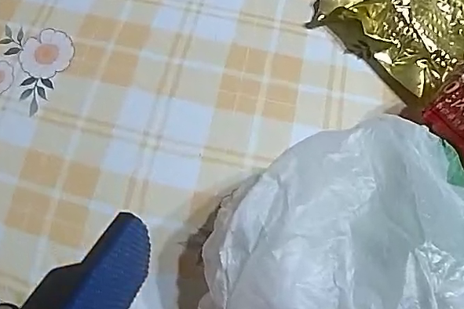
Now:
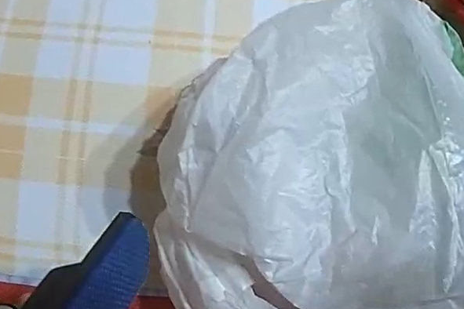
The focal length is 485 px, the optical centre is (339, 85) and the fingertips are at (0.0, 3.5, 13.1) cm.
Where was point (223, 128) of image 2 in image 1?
[254, 234]
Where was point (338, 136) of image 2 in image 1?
[345, 241]
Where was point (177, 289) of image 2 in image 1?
out of view
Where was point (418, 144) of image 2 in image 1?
[406, 247]
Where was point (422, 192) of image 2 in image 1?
[408, 284]
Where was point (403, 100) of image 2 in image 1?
[396, 213]
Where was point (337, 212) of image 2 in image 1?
[342, 299]
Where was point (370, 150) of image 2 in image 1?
[369, 252]
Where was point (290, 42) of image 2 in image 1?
[308, 167]
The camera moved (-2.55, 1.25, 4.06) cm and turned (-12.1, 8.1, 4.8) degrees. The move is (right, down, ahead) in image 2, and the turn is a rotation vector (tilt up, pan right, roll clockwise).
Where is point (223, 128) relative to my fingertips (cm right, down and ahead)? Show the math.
Same point in image 1: (254, 234)
Lens distortion: too large to triangulate
Depth by eye ≈ 14.5 cm
Right of the camera = (x - centre x) · depth / focal length = (223 - 339) · 14.5 / 485 = -3.5 cm
Down from the camera = (y - centre y) · depth / focal length = (128 - 85) · 14.5 / 485 = 1.3 cm
Offset = (right, down, depth) - fingertips = (-3.5, 1.3, 14.5) - (0.0, 3.5, 13.1) = (-3.5, -2.2, 1.4) cm
Between the fingers? no
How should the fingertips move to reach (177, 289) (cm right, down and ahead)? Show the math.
Same point in image 1: out of view, so can't triangulate
Depth by eye ≈ 14.0 cm
Right of the camera ≈ -5.2 cm
Down from the camera ≈ 6.6 cm
Offset = (right, down, depth) - fingertips = (-5.2, 6.6, 14.0) - (0.0, 3.5, 13.1) = (-5.2, 3.1, 0.9) cm
Between the fingers? no
